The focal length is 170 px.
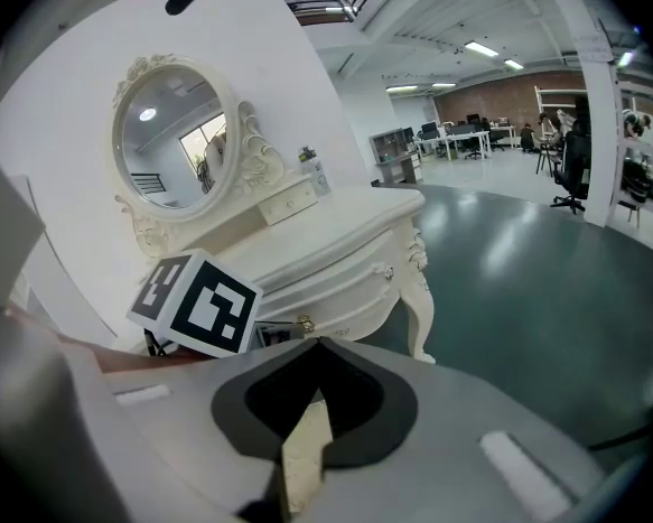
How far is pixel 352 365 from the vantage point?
72 mm

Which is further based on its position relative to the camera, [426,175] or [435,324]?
[426,175]

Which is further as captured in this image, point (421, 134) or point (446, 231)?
point (421, 134)

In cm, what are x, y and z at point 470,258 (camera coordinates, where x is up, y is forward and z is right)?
(1.7, 101.2, 104.5)

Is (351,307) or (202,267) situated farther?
(351,307)

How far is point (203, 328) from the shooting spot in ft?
0.299

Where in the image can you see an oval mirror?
[171,134]

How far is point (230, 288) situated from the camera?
0.117 meters

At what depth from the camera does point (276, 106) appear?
17.23 inches

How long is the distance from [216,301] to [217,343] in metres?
0.028

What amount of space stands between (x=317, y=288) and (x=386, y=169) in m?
3.891

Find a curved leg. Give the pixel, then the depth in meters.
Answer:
[420,297], 0.380 meters

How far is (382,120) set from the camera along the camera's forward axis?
9.634 ft

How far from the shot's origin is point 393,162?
317.9 cm

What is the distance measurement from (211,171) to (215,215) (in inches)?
6.22

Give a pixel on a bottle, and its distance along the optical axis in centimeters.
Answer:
[316,175], 52.7 centimeters

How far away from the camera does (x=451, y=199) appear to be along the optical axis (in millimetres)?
1832

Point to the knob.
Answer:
(302, 325)

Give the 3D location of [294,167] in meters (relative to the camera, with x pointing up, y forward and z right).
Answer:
(0.323, 0.529, -0.111)

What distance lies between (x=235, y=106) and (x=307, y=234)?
1.686 ft

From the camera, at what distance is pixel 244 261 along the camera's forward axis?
33.9 cm
